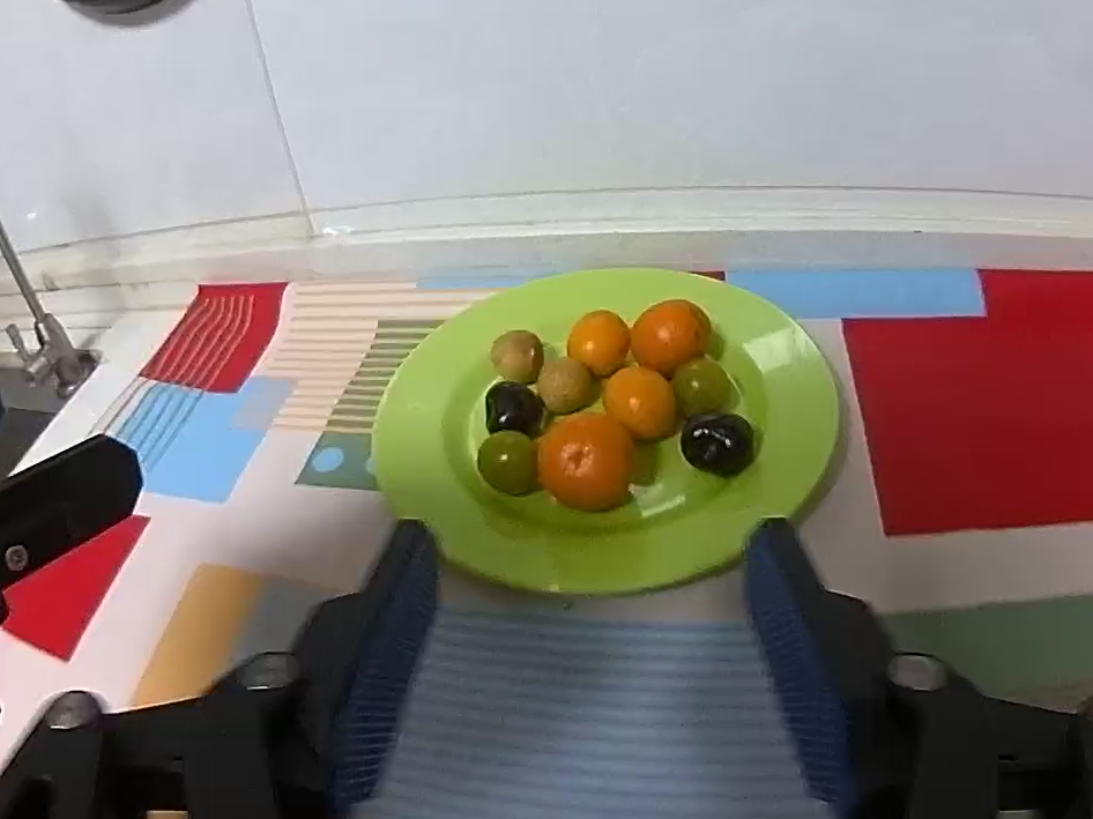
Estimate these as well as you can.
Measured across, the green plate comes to 21.6 cm.
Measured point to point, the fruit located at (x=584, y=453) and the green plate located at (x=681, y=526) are 4.9 cm apart.
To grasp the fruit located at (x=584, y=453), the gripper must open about 4.0 cm.
